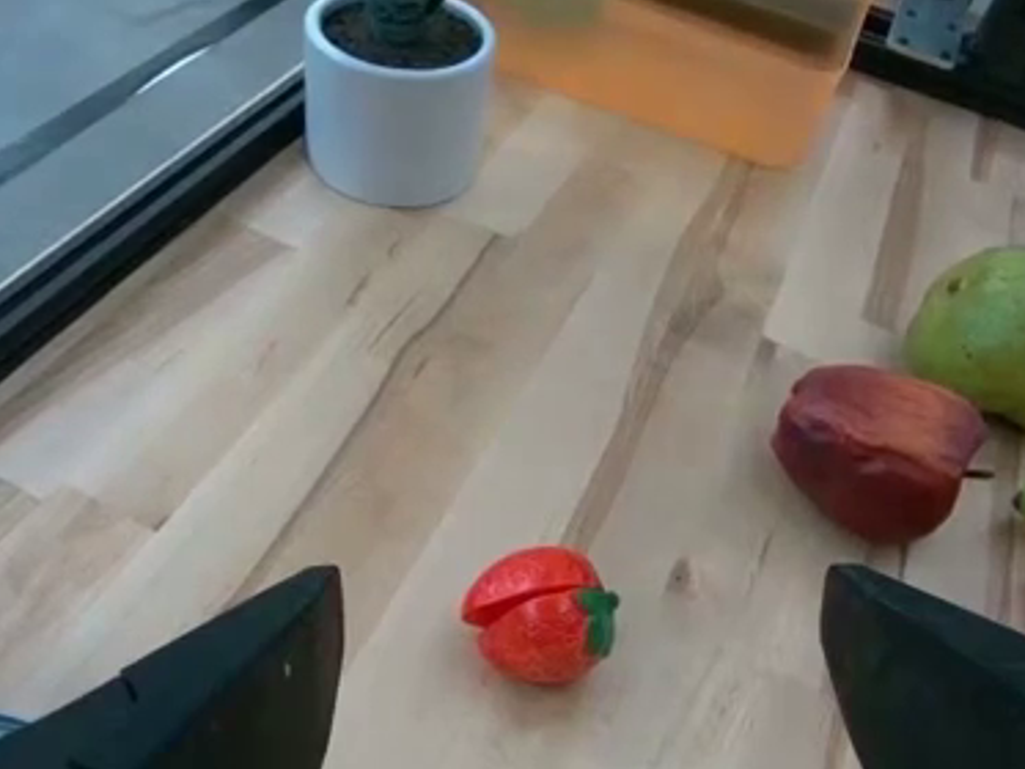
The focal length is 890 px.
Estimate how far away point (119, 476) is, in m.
0.336
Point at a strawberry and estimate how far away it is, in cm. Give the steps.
Position in the image: (545, 641)
Edge pixels: (479, 637), (614, 637)
Size in the image = 614 - 479 = 135 px
True size ≈ 4.4 cm
Distance = focal length * true size / size in the image = 890 * 4.4 / 135 = 29.0 cm
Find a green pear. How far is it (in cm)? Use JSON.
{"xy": [998, 328], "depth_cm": 38.7}
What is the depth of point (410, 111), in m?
0.422
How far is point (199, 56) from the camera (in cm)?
208.6
